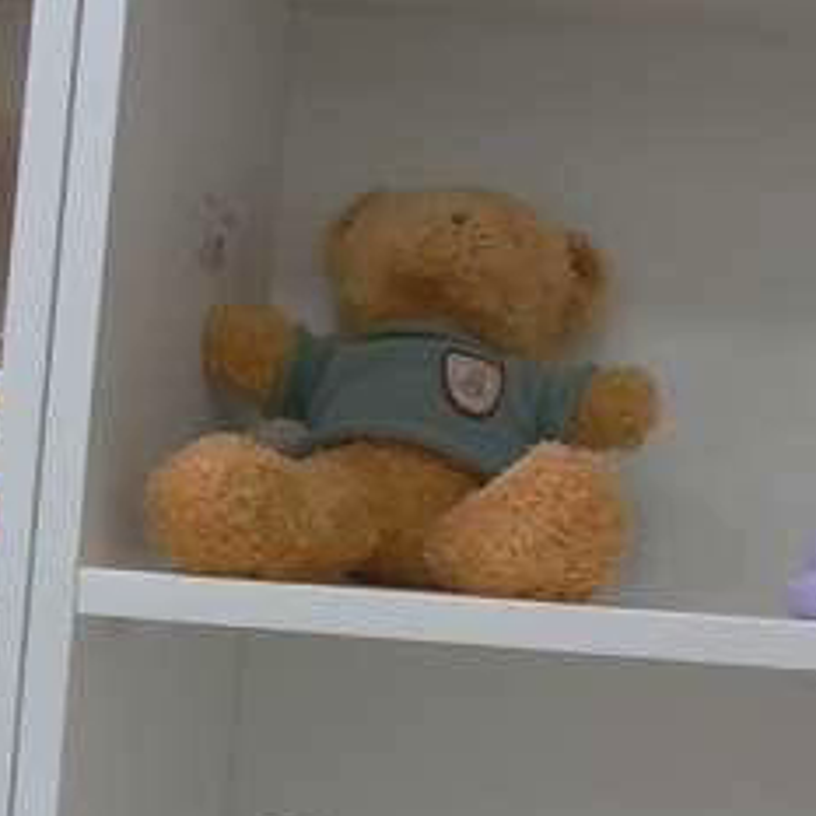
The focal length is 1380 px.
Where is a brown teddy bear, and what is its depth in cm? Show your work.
Pixel: (457, 467)
Endpoints: (210, 372), (657, 406)
Size in pixels = √((657 - 210)² + (406 - 372)²) = 448 px
Physical size ≈ 21.9 cm
Depth = focal length × physical size / size in pixels = 1380 × 21.9 / 448 = 67.5 cm
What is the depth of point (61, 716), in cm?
53.4
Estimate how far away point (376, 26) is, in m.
0.775
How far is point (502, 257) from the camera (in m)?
0.664
